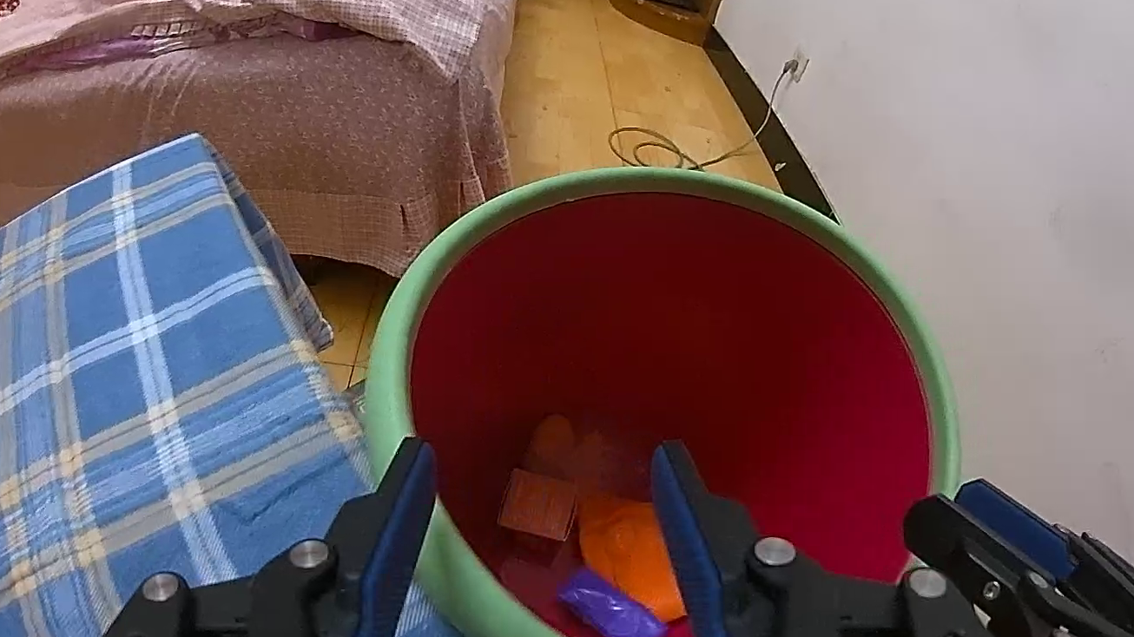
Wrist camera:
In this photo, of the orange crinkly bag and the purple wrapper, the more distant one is the orange crinkly bag.
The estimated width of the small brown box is 5.0 centimeters.
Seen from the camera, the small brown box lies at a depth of 35.1 centimeters.
